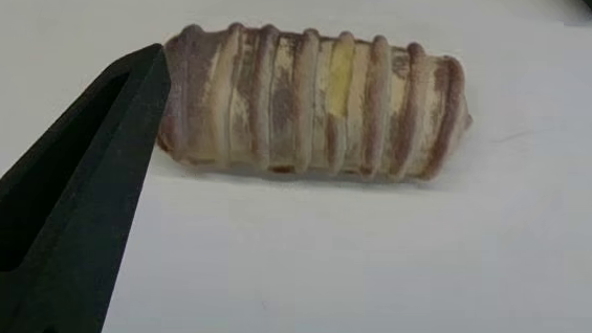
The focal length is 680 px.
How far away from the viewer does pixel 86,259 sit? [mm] Roughly 97 mm from the viewpoint.
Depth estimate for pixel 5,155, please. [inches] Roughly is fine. I'd estimate 14 in.
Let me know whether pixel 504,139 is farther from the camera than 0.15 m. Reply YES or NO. YES
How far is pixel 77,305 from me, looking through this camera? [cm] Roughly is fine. Pixel 77,305 sits about 9 cm away.
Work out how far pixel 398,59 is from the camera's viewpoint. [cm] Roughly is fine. Approximately 31 cm.
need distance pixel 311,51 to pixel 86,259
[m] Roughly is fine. Estimated: 0.22 m.
